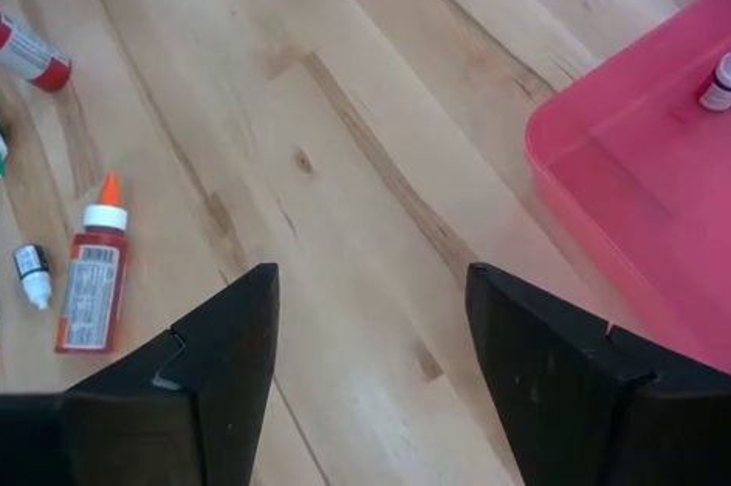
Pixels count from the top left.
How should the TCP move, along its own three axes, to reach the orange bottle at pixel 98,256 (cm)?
16.2 centimeters to the left, then 8.8 centimeters down, then 19.3 centimeters forward
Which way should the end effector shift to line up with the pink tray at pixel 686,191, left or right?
right
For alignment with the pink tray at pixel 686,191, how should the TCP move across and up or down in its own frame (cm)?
17.3 centimeters to the right, then 2.9 centimeters down
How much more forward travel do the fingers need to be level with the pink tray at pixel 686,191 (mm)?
around 152 millimeters
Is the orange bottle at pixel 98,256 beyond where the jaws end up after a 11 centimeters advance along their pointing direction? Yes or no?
yes
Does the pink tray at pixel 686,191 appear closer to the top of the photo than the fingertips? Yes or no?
yes
